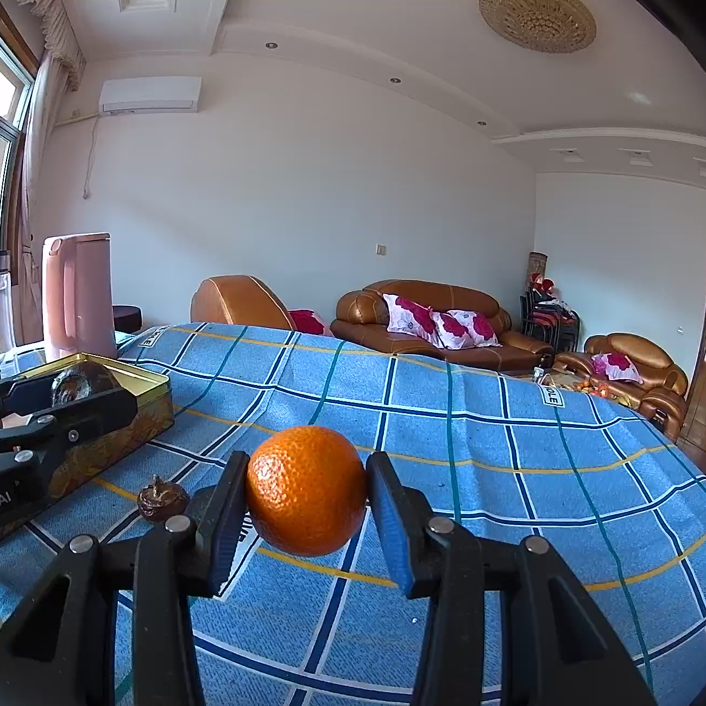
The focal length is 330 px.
- The orange less wide than 2.7 cm?
1. No
2. Yes
- 1. No
- the depth at the pink kettle?
1. 40.7 cm
2. 59.9 cm
- 1. 40.7 cm
- how far between the pink kettle @ 77,290 and the orange @ 307,479
1. 33.8 cm
2. 49.1 cm
- 2. 49.1 cm
